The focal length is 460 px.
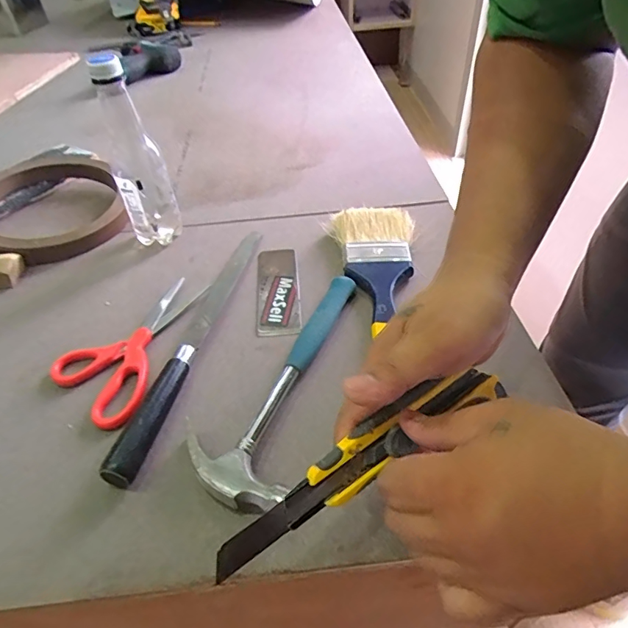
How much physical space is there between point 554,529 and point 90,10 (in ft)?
5.177

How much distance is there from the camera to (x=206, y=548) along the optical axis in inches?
11.91

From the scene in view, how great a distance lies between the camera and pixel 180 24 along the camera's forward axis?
45.69 inches

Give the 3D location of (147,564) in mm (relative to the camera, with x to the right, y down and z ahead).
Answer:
(-107, 160, 298)

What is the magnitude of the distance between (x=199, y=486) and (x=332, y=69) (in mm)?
895

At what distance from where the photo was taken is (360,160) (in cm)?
68.5

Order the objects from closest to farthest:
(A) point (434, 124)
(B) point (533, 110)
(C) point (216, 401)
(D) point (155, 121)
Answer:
(B) point (533, 110), (C) point (216, 401), (D) point (155, 121), (A) point (434, 124)

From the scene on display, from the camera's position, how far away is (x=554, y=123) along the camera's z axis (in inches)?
12.51

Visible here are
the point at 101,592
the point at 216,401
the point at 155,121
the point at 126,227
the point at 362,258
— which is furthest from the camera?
the point at 155,121

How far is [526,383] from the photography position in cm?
39.9

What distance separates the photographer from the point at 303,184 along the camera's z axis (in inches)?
25.11

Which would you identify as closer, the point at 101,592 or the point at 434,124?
the point at 101,592

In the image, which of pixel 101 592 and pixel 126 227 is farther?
pixel 126 227

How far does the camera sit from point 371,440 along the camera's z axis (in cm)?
27.6

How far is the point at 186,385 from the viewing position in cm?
40.1

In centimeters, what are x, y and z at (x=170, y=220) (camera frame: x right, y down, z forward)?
(-17.0, -11.0, 55.0)

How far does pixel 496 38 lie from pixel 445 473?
1.025ft

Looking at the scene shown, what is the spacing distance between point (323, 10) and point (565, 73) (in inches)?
46.33

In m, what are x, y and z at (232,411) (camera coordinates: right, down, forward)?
(-0.068, 0.080, 0.384)

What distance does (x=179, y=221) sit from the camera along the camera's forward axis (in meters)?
0.558

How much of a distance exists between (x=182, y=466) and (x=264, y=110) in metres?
0.677

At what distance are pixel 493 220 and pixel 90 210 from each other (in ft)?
1.659

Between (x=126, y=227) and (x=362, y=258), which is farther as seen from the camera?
(x=126, y=227)
